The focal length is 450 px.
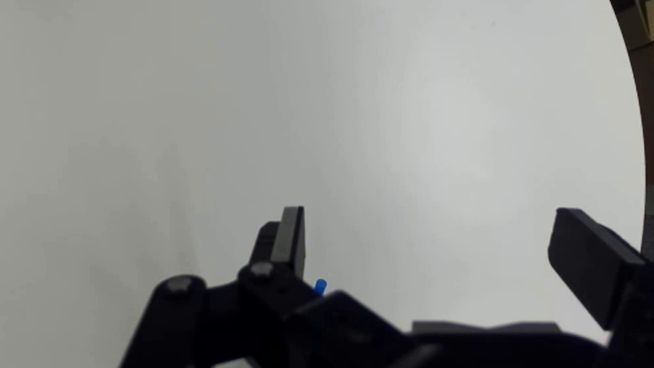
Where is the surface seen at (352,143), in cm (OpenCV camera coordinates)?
(3.3, -5.3, 59.0)

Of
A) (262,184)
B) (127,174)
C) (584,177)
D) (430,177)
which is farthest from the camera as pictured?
(584,177)

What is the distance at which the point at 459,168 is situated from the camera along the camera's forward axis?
2.079ft

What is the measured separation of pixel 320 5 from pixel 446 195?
307mm

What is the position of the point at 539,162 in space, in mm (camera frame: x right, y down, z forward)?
(320, -32, 672)

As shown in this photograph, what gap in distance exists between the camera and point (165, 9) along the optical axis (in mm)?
529

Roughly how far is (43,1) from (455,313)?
2.063 feet

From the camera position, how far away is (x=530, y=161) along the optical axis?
668 millimetres

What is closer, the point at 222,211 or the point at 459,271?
the point at 222,211

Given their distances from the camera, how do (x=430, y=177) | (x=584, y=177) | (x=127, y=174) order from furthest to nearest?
(x=584, y=177)
(x=430, y=177)
(x=127, y=174)

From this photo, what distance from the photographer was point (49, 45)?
49.5cm

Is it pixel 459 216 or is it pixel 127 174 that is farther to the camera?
pixel 459 216

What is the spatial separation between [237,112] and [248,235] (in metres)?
0.149

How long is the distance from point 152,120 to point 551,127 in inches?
22.29

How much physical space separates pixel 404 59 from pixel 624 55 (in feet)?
1.307

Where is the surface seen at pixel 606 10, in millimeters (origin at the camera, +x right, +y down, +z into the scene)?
(457, -283, 719)

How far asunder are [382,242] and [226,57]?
1.006 feet

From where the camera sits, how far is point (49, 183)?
1.615ft

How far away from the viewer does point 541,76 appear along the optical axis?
2.225 ft

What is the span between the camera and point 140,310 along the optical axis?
513 mm

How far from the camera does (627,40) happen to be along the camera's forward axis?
1614 millimetres

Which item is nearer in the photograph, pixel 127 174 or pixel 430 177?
pixel 127 174

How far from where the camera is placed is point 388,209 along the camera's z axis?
0.601 meters
